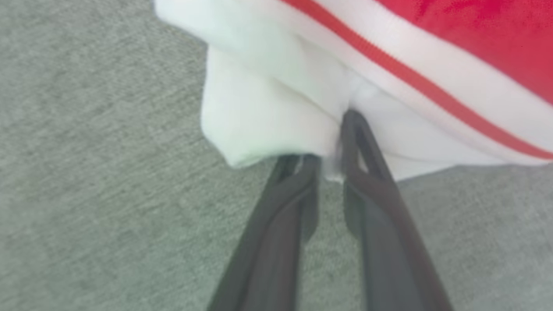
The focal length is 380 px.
Query: Is the spot at [334, 56] less than 6 cm from the camera?
Result: no
Query: Camera-to-spot at [8, 39] range (cm)? Number only.
Result: 11.0
Query: camera distance: the spot at [500, 6] less than the spot at [480, 255]?
Result: yes
